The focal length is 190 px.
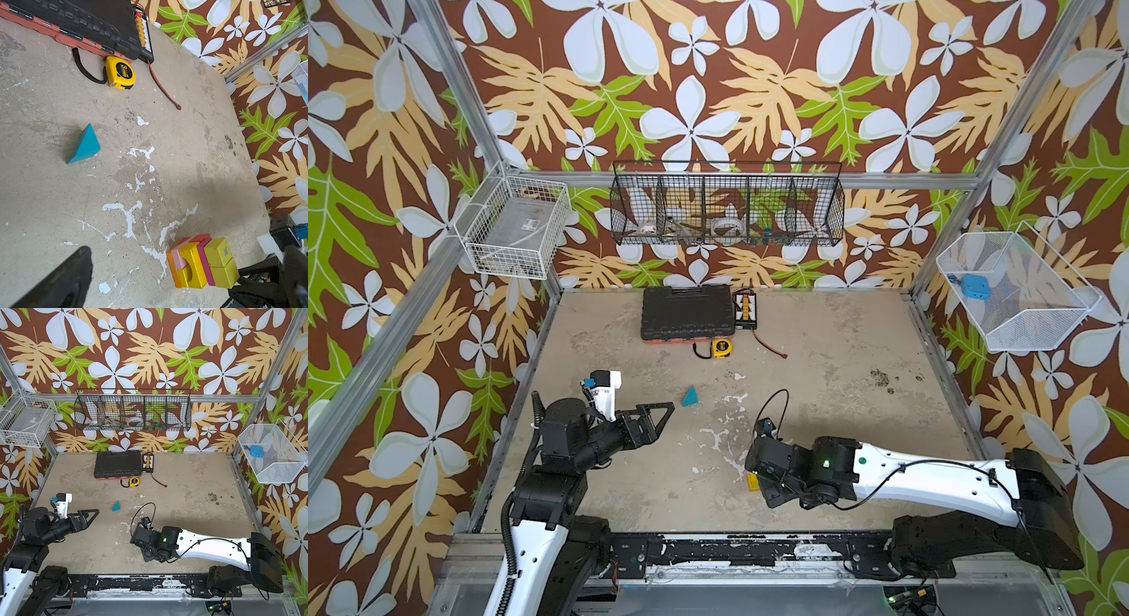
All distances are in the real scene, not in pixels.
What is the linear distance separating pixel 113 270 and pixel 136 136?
21.4 centimetres

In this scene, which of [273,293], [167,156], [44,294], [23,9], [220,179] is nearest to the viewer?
[44,294]

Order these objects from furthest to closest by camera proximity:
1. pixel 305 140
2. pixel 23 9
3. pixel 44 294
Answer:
1. pixel 305 140
2. pixel 23 9
3. pixel 44 294

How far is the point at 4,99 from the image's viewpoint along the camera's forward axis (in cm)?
28.0

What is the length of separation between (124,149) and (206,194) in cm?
24.4

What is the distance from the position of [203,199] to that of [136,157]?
0.666 ft

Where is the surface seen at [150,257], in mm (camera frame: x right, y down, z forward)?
(-3, 159, 330)

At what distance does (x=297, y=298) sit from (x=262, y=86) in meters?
0.91

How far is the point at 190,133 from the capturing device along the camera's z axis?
1.706 ft

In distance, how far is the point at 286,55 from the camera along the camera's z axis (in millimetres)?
724

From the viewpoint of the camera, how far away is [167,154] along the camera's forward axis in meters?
0.44

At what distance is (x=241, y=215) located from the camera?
0.56m

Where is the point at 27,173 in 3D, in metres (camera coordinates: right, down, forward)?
(-0.151, 0.022, 0.268)

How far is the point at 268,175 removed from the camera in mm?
759

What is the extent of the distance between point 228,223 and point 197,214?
13.1 centimetres

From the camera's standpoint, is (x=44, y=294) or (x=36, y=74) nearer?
(x=44, y=294)

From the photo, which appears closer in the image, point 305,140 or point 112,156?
point 112,156

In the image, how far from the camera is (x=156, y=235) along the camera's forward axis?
351mm

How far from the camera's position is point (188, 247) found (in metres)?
0.33

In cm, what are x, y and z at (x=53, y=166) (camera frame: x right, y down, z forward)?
(-13.1, 1.5, 28.9)

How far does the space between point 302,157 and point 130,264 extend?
718mm

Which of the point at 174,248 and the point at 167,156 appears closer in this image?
the point at 174,248

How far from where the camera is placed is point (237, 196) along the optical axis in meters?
0.58
